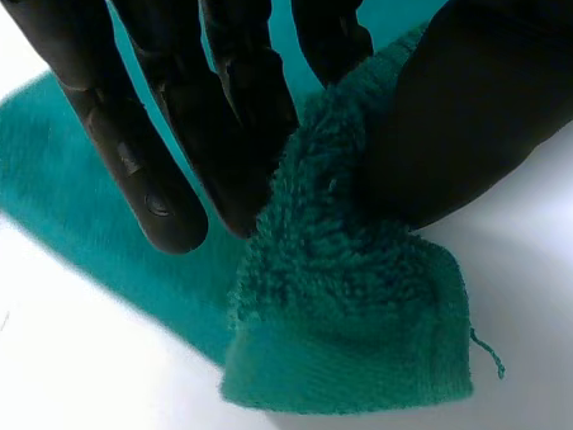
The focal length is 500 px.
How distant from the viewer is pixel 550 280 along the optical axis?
6.03 inches

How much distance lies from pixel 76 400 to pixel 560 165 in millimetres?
219

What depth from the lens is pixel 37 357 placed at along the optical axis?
24.5cm

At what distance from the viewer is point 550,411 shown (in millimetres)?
138

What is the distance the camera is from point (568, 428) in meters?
0.14

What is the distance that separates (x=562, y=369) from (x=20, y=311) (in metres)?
0.26

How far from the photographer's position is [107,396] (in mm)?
214

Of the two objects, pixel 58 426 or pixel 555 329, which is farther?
pixel 58 426

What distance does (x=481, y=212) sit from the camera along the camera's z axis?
17.0cm

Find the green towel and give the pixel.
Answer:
(345, 330)

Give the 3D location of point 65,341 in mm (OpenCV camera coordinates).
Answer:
(-106, 61, 240)

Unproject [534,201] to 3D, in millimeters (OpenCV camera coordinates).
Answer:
(84, -5, 164)

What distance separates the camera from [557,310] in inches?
5.86

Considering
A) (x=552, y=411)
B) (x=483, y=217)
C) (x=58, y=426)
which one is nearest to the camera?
(x=552, y=411)

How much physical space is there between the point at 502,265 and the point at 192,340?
4.87 inches

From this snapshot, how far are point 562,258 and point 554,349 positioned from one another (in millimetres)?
30

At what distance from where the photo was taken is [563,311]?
0.15 metres

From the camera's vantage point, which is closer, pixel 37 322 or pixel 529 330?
pixel 529 330
